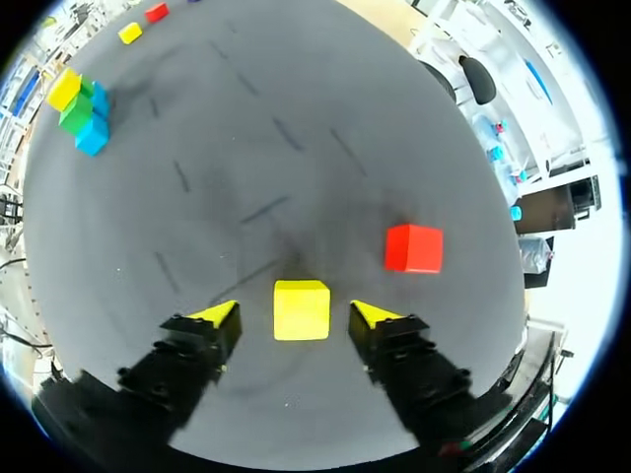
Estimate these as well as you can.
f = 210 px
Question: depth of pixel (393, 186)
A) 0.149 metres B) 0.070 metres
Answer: A) 0.149 metres

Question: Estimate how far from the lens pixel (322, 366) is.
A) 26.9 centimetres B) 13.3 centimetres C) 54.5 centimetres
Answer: B) 13.3 centimetres

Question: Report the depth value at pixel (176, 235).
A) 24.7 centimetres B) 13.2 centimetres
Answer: B) 13.2 centimetres

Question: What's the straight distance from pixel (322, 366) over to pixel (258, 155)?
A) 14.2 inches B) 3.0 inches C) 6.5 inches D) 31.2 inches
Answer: C) 6.5 inches

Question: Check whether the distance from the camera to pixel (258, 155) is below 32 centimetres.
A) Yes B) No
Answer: A) Yes

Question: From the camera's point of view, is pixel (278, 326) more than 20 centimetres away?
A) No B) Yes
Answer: A) No

